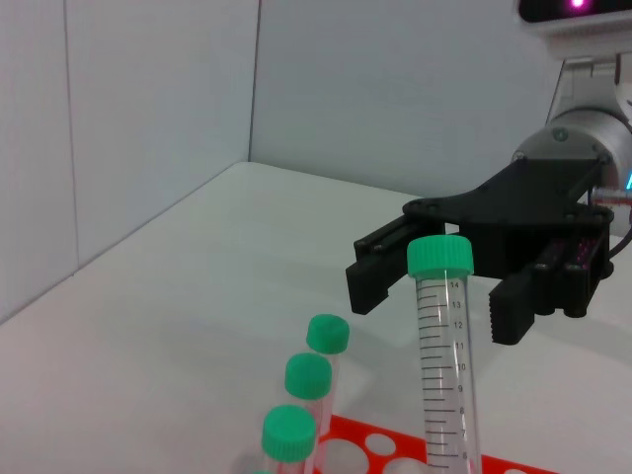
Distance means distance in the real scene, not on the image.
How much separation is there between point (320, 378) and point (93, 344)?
247mm

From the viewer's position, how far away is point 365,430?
329mm

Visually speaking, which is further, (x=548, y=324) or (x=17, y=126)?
(x=548, y=324)

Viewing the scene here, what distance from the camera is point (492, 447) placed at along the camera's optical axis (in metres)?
0.404

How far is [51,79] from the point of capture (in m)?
0.435

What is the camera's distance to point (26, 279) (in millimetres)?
470

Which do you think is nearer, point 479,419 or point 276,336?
point 479,419

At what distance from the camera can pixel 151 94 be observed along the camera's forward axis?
568 millimetres

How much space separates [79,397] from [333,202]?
43.0 centimetres

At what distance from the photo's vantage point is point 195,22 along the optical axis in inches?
23.99

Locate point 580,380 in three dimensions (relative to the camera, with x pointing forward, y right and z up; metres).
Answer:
(0.484, 0.215, -0.113)

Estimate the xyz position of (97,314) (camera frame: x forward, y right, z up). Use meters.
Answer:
(0.480, -0.168, -0.060)

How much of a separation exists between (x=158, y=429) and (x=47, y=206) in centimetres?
20.1

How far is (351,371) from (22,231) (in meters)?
0.267

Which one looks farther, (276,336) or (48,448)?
(276,336)

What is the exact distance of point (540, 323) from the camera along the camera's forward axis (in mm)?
556

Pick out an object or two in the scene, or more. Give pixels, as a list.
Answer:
- tube (444, 356)

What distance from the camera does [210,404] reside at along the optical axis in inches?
15.98
